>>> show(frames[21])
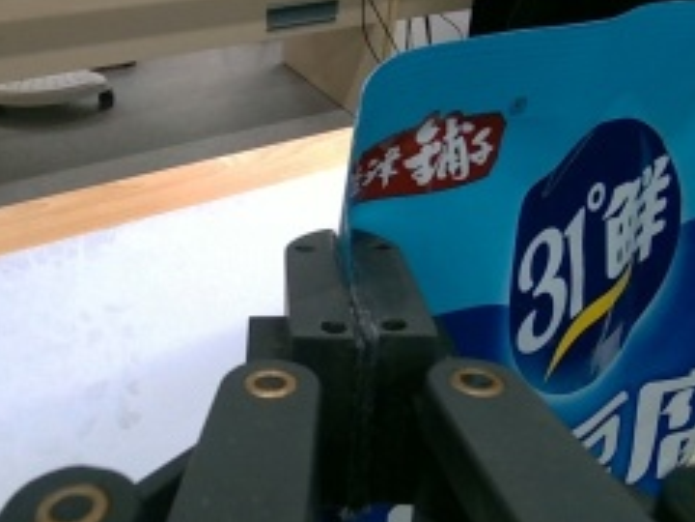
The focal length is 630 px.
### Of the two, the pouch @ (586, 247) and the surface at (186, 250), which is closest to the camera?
the pouch @ (586, 247)

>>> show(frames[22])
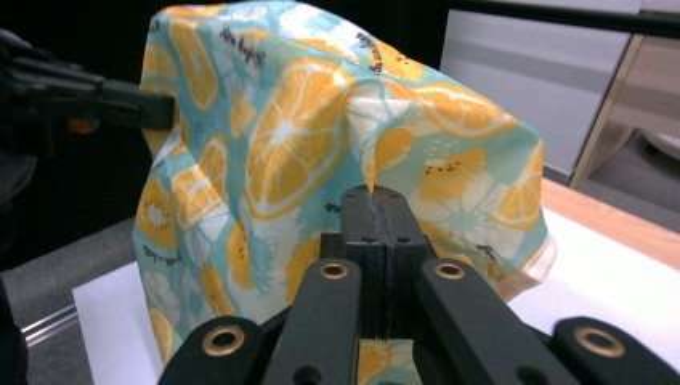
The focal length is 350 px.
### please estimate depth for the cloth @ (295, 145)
10.8 centimetres

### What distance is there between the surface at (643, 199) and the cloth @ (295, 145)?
173.8 centimetres

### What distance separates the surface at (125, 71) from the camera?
102.1 centimetres

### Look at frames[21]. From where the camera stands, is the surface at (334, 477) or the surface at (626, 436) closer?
the surface at (334, 477)

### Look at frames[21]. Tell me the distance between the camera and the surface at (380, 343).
8.1 centimetres

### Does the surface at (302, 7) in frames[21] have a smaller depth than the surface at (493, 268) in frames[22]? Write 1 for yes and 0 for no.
0

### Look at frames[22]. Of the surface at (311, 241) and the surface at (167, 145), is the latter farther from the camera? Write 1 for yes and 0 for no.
1

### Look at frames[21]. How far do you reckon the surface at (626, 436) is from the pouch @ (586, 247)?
6.5 centimetres

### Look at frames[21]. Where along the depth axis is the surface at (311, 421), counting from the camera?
6.5 centimetres

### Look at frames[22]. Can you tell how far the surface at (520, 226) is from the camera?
14.2 centimetres

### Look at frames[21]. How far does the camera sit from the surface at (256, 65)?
228.1 centimetres

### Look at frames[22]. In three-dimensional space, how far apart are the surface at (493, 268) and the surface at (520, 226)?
2.1 centimetres

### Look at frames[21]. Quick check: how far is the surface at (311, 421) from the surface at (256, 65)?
236.0 centimetres

